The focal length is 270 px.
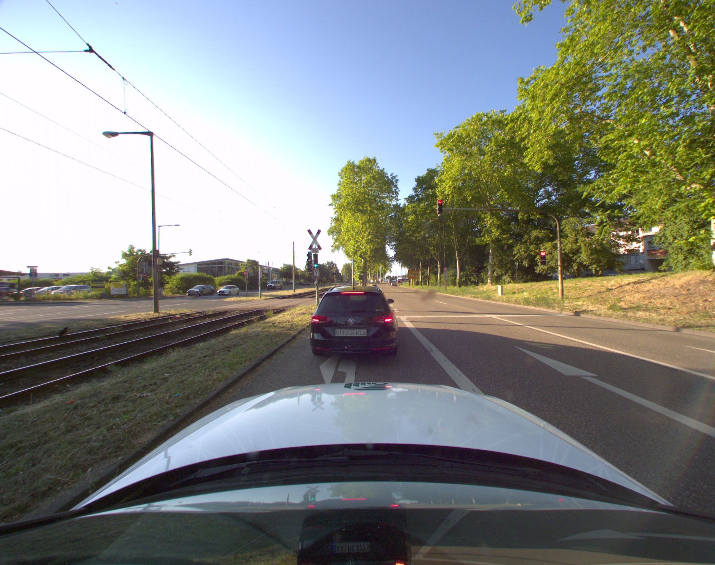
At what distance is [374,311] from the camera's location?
4.81 metres

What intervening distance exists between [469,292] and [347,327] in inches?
972

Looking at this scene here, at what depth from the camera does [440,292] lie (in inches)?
1342

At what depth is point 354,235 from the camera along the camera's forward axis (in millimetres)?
40407

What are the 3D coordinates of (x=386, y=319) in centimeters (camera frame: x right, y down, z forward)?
(45, 72, 501)

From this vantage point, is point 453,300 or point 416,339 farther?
point 453,300

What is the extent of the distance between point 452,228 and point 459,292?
15.7 meters

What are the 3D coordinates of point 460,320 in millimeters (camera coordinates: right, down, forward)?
(3792, 1495, 10314)

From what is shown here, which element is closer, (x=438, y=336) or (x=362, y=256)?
(x=438, y=336)

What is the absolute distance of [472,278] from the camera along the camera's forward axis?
165 ft

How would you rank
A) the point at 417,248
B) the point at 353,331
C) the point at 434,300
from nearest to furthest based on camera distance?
the point at 353,331, the point at 434,300, the point at 417,248

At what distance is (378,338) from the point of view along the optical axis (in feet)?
15.7

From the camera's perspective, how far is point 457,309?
14304 millimetres

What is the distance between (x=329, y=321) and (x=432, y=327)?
4.93 meters

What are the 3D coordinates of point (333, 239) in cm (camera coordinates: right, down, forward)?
(-662, -931, 6134)

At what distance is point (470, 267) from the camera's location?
50.5m

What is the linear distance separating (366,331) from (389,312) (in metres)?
0.54

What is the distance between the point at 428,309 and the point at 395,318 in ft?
31.0

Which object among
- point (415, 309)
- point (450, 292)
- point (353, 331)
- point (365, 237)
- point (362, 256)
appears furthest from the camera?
point (362, 256)

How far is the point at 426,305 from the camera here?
1681 cm

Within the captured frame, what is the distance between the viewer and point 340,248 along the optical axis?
6530 centimetres

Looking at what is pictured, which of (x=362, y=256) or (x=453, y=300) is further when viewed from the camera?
(x=362, y=256)

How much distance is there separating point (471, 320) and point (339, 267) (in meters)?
19.5
